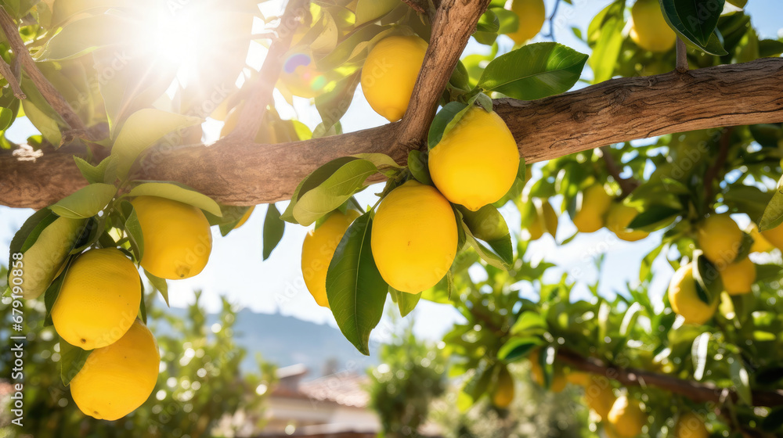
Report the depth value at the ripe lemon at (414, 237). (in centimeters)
38.0cm.

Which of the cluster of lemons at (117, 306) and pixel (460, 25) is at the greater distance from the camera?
The cluster of lemons at (117, 306).

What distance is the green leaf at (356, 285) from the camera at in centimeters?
43.8cm.

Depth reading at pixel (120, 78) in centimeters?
50.3cm.

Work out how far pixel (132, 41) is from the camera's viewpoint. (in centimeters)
48.9cm.

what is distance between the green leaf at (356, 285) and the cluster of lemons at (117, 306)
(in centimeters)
18.0cm.

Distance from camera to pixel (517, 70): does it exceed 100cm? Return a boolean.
False

